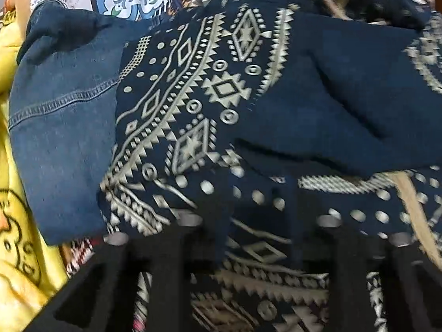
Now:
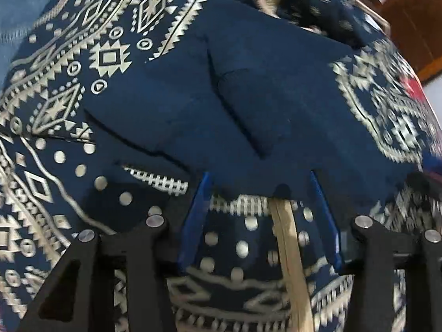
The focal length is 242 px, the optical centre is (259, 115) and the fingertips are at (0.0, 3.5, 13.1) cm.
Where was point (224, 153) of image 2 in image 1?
[352, 144]
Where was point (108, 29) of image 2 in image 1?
[210, 64]
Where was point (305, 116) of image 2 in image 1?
[400, 98]
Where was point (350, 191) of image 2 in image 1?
out of view
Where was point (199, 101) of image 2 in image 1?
[326, 106]
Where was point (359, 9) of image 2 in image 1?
out of view
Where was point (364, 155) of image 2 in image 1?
out of view
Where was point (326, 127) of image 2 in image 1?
[416, 104]
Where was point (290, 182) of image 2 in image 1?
[405, 155]
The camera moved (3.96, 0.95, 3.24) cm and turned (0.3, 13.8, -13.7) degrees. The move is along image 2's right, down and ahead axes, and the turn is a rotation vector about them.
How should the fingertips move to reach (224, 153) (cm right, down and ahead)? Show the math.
In image 1: (352, 144)
Lens distortion: too large to triangulate
Depth by eye ≈ 13.9 cm
Right of the camera = (x - centre x) * depth / focal length = (224 - 259) * 13.9 / 242 = -2.0 cm
Down from the camera = (y - centre y) * depth / focal length = (153 - 115) * 13.9 / 242 = 2.2 cm
From the fingertips = (right, down, depth) - fingertips = (-2.0, 2.2, 13.9) - (0.0, 3.5, 13.1) = (-2.0, -1.3, 0.8) cm
Would closing now pinch that exact spot? maybe
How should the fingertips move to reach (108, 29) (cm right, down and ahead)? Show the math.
In image 1: (210, 64)
Lens distortion: too large to triangulate
Depth by eye ≈ 14.5 cm
Right of the camera ≈ -11.1 cm
Down from the camera ≈ -6.3 cm
From the fingertips = (right, down, depth) - fingertips = (-11.1, -6.3, 14.5) - (0.0, 3.5, 13.1) = (-11.1, -9.8, 1.4) cm
Would closing now pinch that exact spot? no
